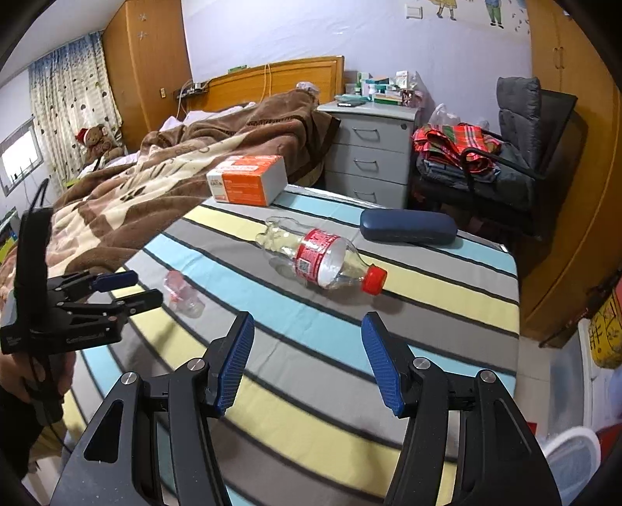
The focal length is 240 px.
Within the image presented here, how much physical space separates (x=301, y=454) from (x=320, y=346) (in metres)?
0.108

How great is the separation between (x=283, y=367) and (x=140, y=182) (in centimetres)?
84.3

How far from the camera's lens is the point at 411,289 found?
0.862 ft

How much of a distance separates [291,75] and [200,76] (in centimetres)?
100.7

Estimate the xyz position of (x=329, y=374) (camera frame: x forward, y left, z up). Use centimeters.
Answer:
(20.3, -2.3, -10.7)

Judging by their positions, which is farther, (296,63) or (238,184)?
(296,63)

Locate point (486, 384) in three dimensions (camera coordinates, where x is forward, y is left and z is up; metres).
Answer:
(0.057, -0.064, -0.044)

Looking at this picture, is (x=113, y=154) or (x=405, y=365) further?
(x=113, y=154)

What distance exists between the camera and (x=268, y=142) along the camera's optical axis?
0.788 m

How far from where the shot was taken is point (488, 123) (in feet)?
2.679

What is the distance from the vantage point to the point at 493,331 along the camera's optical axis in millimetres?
201

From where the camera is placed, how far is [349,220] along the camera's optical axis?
36.6 cm

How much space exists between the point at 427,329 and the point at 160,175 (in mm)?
884

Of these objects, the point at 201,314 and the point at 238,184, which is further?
the point at 238,184

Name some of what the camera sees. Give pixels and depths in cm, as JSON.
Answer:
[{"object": "dark blue case", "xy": [408, 231], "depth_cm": 31.0}, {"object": "larger empty bottle", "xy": [322, 256], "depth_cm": 23.9}]

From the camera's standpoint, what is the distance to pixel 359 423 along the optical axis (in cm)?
16.6

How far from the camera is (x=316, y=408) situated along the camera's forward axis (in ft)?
0.592

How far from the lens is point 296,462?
14.4cm
